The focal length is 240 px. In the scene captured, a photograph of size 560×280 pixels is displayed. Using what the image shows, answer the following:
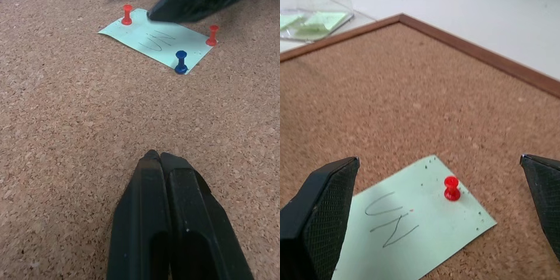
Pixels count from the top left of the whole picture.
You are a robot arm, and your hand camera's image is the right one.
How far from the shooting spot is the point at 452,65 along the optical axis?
0.701 ft

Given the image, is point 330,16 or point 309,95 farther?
point 330,16

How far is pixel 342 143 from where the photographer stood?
0.152 meters

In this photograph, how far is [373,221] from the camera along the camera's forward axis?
11.4 cm

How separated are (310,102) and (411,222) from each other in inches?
5.04

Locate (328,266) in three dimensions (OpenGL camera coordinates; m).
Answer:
(-0.027, -0.037, -0.068)

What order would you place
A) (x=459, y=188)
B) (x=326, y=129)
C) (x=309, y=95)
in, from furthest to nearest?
1. (x=309, y=95)
2. (x=326, y=129)
3. (x=459, y=188)

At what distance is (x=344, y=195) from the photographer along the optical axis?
0.085 m

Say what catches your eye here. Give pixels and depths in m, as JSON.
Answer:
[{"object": "note", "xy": [408, 236], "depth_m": 0.109}, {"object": "red pin", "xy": [451, 188], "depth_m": 0.116}]

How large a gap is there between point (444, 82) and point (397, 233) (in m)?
0.128

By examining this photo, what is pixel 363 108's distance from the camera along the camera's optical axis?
0.176m

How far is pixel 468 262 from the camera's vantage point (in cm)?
10.1

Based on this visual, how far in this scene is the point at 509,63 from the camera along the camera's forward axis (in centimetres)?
21.0

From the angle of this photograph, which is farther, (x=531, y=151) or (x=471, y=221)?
(x=531, y=151)

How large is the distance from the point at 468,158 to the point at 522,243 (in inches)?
2.03

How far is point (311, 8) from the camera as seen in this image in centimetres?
35.9

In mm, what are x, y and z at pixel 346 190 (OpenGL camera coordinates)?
(-27, -19, -88)

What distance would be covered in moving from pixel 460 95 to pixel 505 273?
124 mm
